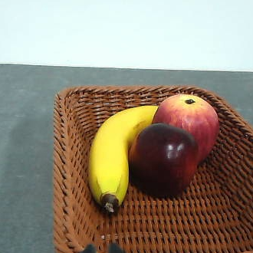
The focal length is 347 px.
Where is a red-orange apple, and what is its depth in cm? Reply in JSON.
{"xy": [189, 120], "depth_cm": 34.5}
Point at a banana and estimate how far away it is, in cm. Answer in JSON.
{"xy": [112, 156], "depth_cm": 32.1}
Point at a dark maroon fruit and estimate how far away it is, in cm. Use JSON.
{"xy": [162, 159], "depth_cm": 30.7}
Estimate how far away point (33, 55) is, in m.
0.709
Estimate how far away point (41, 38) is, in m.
0.691
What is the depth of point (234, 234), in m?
0.300
